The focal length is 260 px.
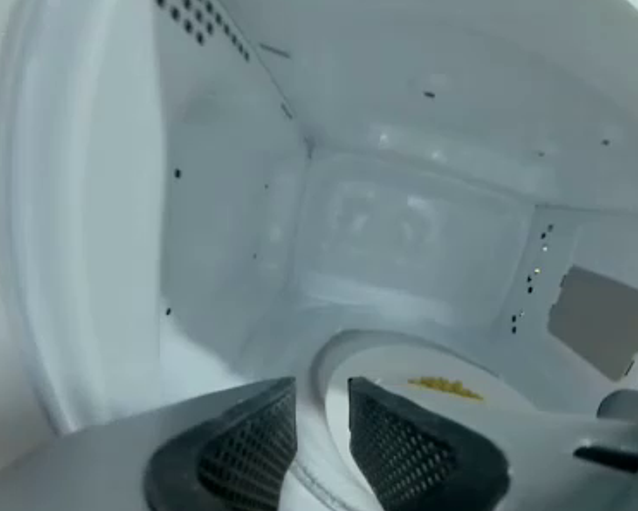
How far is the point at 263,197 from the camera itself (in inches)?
8.32

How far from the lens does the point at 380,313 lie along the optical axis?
302 millimetres

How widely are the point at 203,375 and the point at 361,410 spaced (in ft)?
0.296

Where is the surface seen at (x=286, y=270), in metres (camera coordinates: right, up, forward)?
(-0.037, -0.018, 0.293)

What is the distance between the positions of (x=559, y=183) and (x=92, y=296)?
31.1 centimetres

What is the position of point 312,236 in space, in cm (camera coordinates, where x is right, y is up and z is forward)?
(-0.8, 2.2, 30.0)

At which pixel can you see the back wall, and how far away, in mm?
(377, 222), 289 mm

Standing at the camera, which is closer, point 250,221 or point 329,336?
point 250,221

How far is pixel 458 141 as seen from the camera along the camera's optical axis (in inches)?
7.41

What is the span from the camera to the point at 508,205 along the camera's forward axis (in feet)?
0.860

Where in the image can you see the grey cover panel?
[601, 319]

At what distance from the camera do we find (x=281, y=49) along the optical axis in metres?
0.085

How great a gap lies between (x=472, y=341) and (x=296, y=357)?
8.55 inches

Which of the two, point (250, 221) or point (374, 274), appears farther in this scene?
point (374, 274)

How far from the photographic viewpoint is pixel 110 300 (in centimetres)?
5.2

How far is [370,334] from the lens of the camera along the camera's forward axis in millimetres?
250

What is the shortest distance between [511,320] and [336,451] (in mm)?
269

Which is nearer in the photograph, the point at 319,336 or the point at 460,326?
the point at 319,336

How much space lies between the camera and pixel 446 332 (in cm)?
28.4
